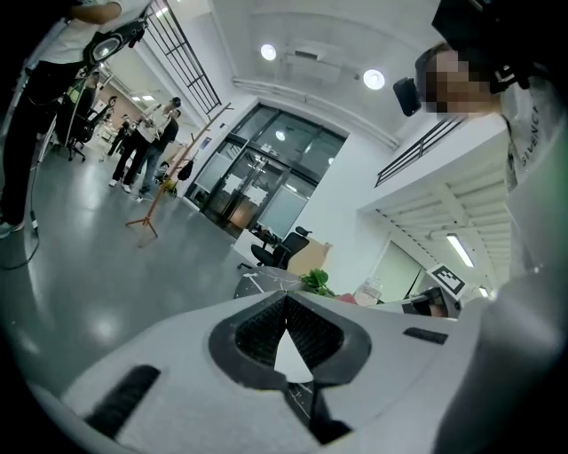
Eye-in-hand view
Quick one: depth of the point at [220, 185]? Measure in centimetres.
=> 383.7 centimetres
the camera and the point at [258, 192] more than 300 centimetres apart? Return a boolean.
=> True
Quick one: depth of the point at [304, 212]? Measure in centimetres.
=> 327.9 centimetres
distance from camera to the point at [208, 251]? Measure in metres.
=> 1.965 metres
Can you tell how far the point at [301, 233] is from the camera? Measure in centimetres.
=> 232.5 centimetres
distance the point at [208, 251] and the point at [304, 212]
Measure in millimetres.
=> 2297 millimetres
